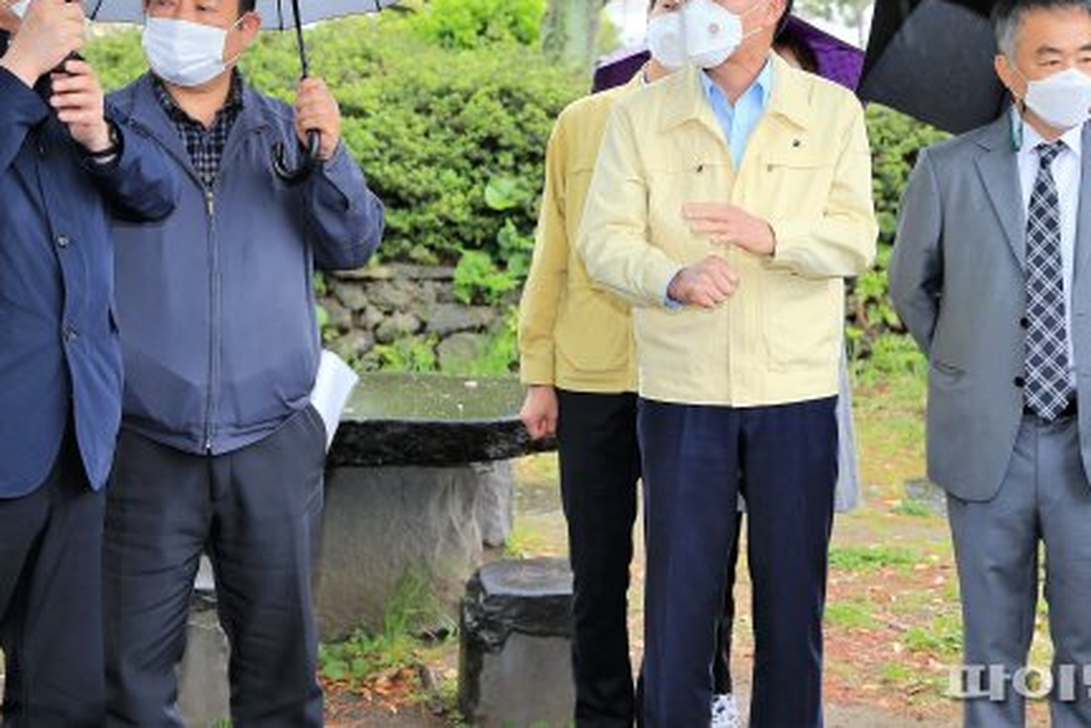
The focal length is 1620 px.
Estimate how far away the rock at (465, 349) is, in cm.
958.6
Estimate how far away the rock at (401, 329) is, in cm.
952.3
